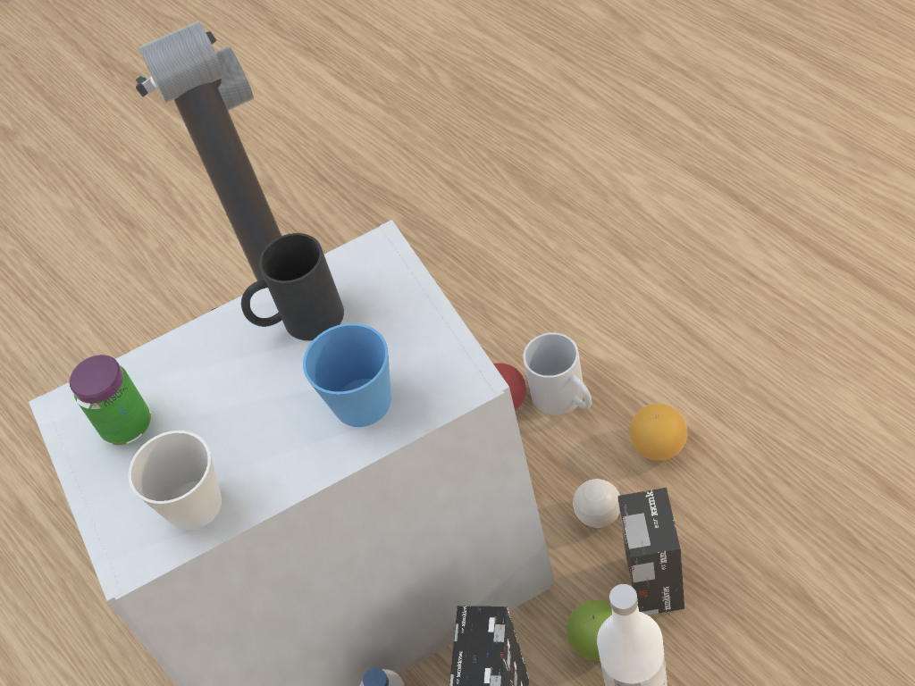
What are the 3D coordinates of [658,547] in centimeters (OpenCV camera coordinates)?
(24.7, 25.0, 166.3)

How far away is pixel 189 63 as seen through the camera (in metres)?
1.747

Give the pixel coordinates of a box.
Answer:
(652, 550)

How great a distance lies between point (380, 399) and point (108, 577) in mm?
336

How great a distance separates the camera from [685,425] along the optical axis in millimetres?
1900

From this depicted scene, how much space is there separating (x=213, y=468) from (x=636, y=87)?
1.279m

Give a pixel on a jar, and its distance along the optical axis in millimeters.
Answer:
[110, 399], 1447 millimeters

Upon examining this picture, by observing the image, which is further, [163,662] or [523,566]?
[523,566]

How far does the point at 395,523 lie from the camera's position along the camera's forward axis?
1546 mm

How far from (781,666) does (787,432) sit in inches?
13.85

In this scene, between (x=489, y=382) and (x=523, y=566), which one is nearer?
(x=489, y=382)

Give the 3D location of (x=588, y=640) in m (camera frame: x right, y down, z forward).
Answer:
(0.166, 0.377, 1.720)

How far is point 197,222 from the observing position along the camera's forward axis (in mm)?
2363

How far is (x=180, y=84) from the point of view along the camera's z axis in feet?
5.762

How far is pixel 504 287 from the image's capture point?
2.165 m

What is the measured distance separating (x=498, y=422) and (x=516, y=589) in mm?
378

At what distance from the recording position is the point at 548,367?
6.681 feet

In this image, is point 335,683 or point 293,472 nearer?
point 293,472

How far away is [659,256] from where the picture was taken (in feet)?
7.055
